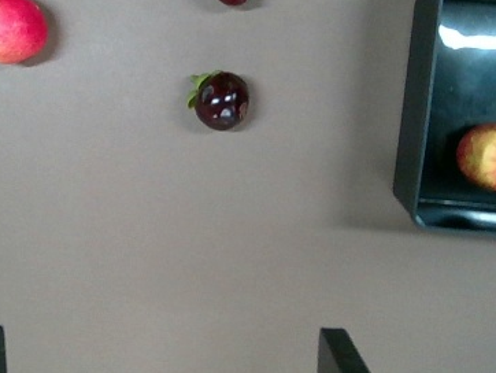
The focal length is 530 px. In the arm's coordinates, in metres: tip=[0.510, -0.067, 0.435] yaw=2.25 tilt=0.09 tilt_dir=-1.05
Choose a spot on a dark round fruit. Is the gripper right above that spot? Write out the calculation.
Dark round fruit: pixel (219, 100)
Where the gripper would land: (221, 179)
Offset right in the image ≈ 0.001 m
Offset up in the image ≈ 0.088 m
Image right, in the arm's axes = (cos(yaw), sin(yaw)) = (cos(2.25), sin(2.25)) = (-0.628, 0.778)
Image up, in the arm's axes = (-sin(yaw), cos(yaw)) = (-0.778, -0.628)
Move = offset right × image right + offset up × image up = 0.001 × (-0.628, 0.778) + 0.088 × (-0.778, -0.628) = (-0.069, -0.054) m
New position = tip + move = (0.510, -0.067) + (-0.069, -0.054) = (0.441, -0.121) m
Distance to move = √((-0.069)² + (-0.054)²) = 0.088 m
Lined up (within 0.02 m)? 0.088 ≥ 0.02, so no
